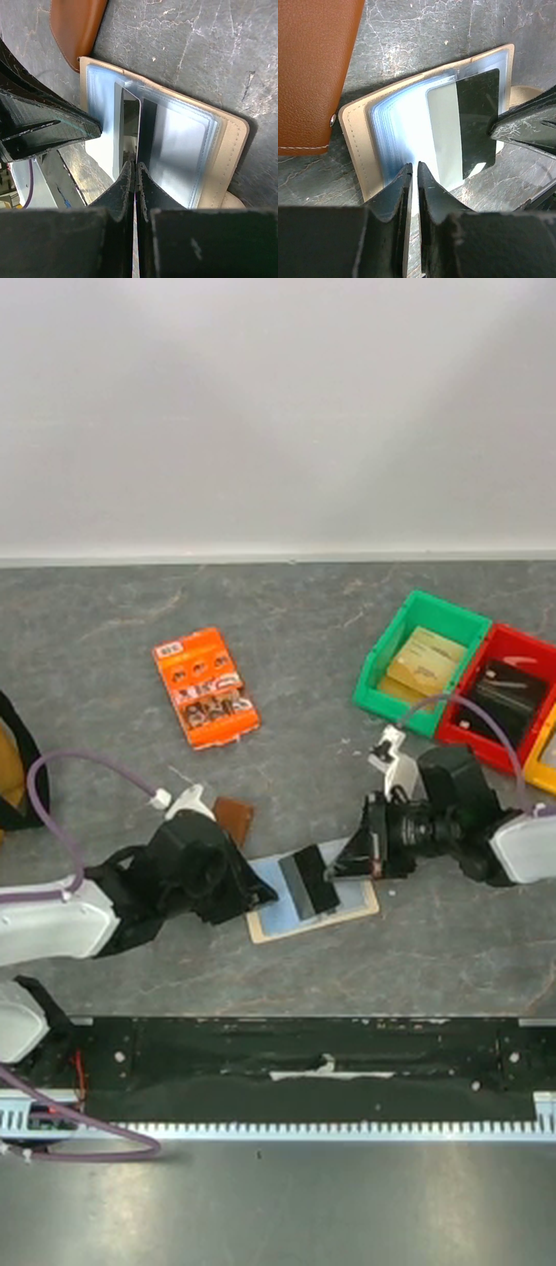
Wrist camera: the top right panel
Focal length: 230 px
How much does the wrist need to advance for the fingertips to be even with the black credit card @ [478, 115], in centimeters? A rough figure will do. 4
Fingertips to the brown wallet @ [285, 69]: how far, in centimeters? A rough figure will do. 9
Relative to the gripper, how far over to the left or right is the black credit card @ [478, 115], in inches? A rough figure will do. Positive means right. +2
